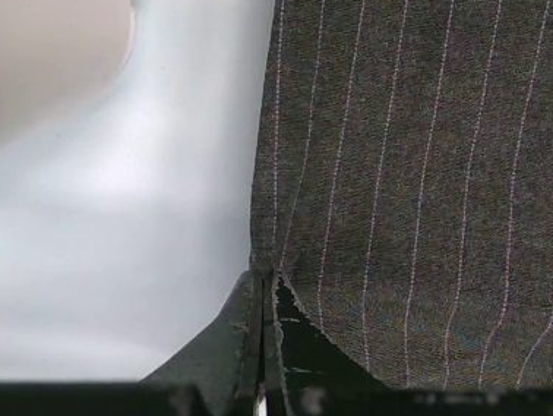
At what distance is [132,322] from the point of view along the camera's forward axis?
196 millimetres

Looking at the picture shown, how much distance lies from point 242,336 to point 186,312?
0.10 meters

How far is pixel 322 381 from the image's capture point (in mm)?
80

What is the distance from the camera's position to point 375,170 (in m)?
0.17

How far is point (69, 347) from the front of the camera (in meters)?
0.20

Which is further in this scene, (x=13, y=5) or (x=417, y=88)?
(x=417, y=88)

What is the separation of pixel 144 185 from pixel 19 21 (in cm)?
8.6

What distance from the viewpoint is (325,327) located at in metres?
0.18

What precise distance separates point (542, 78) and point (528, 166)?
2.5 cm

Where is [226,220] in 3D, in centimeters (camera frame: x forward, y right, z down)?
(18.1, -1.6, 0.4)

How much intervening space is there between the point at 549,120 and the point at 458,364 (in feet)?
0.26

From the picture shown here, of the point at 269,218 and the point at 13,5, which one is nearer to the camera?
the point at 13,5

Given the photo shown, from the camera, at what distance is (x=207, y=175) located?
179 mm

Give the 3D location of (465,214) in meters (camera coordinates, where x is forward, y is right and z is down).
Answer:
(0.171, 0.057, 0.002)

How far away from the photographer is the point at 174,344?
0.20 meters

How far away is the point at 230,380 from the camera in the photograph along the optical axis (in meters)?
0.08

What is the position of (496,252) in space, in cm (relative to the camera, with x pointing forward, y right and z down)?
(17.3, 6.6, 1.3)

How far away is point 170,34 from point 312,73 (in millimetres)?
44

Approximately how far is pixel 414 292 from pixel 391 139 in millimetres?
48

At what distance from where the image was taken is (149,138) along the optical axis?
0.587 ft
